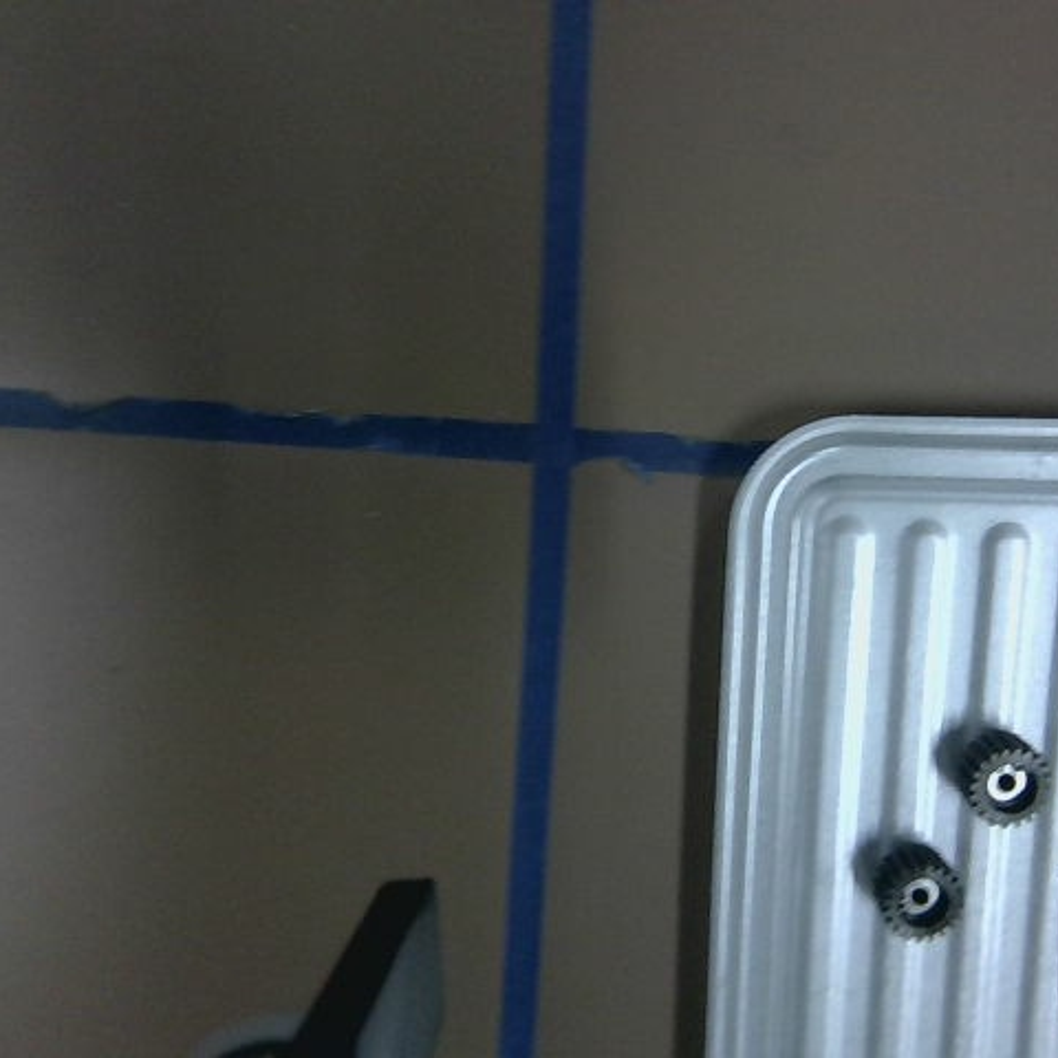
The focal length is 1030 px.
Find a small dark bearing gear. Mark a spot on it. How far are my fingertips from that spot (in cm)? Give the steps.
Where the fingertips would meet: at (743, 898), depth: about 16.0 cm
Small dark bearing gear: at (915, 887), depth: about 26.3 cm
Ahead = object depth - fingertip depth = 26.3 - 16.0 = 10.3 cm
Right of the fingertips: about 5.2 cm
Down from the fingertips: about 3.4 cm
Straight-line distance = sqrt(ahead^2 + right^2 + down^2) = sqrt(10.3^2 + 5.2^2 + 3.4^2) = 12.0 cm
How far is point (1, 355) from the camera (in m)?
0.27
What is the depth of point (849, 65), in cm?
24.8
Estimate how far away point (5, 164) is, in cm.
26.1
